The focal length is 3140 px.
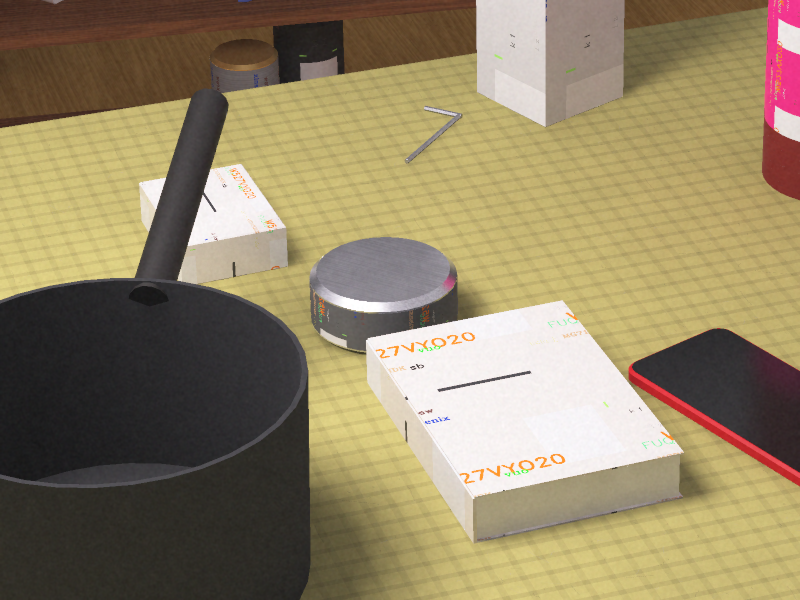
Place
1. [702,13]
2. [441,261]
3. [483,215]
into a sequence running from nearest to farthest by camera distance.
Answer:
1. [441,261]
2. [483,215]
3. [702,13]

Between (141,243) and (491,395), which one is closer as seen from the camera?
(491,395)

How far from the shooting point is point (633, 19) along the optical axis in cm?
416.7

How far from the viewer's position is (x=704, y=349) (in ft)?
5.80

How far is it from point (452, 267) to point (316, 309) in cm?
8.2

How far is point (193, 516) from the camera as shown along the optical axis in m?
1.49

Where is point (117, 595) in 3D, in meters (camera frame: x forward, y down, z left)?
(1.495, 0.141, 0.135)

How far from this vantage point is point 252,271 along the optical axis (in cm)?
187.0

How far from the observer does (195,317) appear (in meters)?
1.63

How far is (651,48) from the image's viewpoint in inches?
83.91

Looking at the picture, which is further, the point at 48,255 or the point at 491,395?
the point at 48,255

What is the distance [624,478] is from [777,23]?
387mm

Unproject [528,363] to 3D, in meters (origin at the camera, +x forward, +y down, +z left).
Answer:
(1.719, 0.035, -0.070)

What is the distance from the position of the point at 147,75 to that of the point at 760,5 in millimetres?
828

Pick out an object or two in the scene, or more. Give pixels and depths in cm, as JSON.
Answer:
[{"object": "hex key", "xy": [437, 133], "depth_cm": 202.1}, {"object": "can", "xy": [380, 290], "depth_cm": 178.0}]

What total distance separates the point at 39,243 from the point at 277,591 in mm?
432

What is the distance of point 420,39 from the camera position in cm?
412.8

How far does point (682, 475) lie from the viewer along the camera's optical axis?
1670 mm
